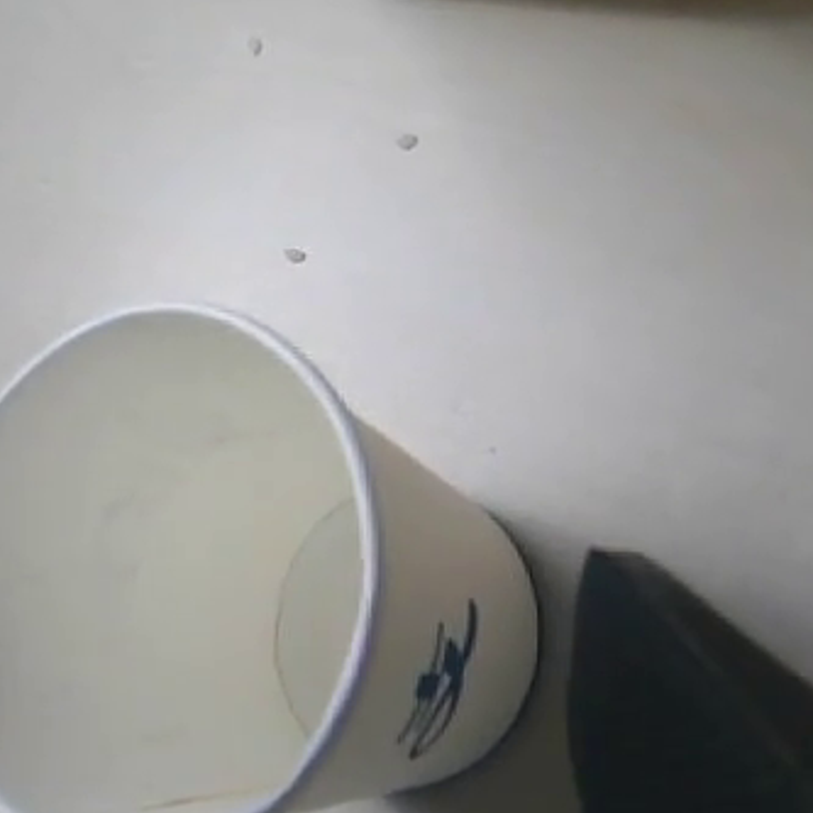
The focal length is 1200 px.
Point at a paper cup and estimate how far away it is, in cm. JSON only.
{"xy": [257, 621], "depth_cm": 24.2}
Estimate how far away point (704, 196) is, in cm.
22.5
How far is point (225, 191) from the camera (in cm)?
29.2
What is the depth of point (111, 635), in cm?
19.7
